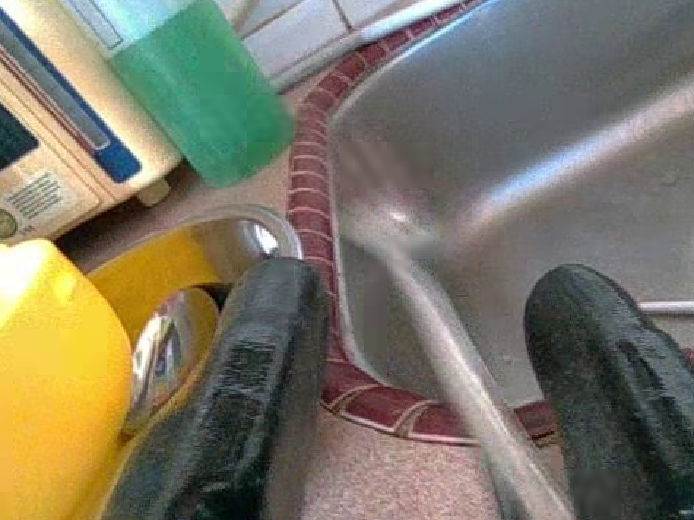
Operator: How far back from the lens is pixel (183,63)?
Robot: Approximately 28.5 cm.
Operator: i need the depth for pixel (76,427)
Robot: Approximately 14.2 cm.
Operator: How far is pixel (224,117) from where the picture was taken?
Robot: Approximately 30.0 cm.
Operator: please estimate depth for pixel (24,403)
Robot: Approximately 13.2 cm.
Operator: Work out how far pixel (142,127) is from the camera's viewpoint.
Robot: Approximately 30.8 cm.
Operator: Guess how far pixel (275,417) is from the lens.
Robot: Approximately 6.5 cm.
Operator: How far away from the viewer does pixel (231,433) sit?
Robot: Approximately 6.3 cm.
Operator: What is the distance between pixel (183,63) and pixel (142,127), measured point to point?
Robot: Approximately 4.4 cm.
